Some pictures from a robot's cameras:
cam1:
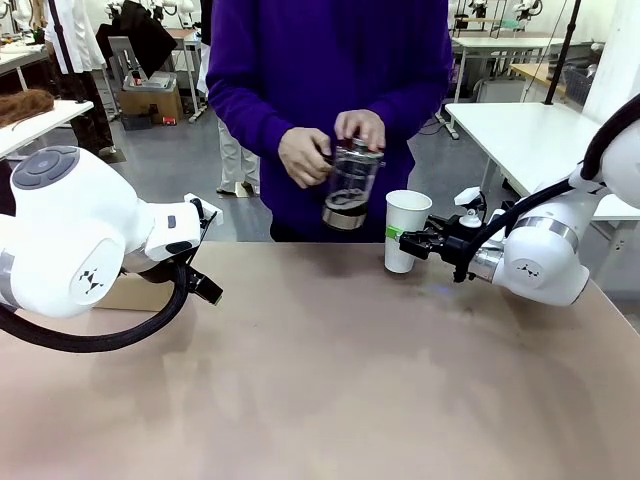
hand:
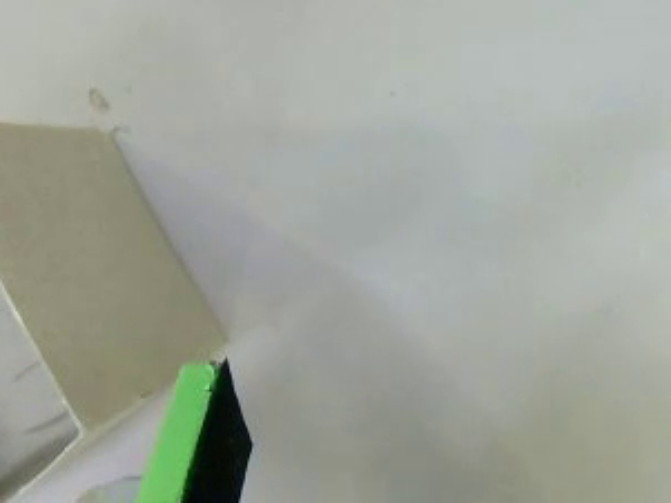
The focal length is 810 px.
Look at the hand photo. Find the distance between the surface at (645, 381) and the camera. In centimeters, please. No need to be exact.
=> 22 cm
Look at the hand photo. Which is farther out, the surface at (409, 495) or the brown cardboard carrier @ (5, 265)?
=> the surface at (409, 495)
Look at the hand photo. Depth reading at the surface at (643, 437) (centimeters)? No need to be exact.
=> 23 cm
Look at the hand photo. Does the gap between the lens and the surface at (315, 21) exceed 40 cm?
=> nope
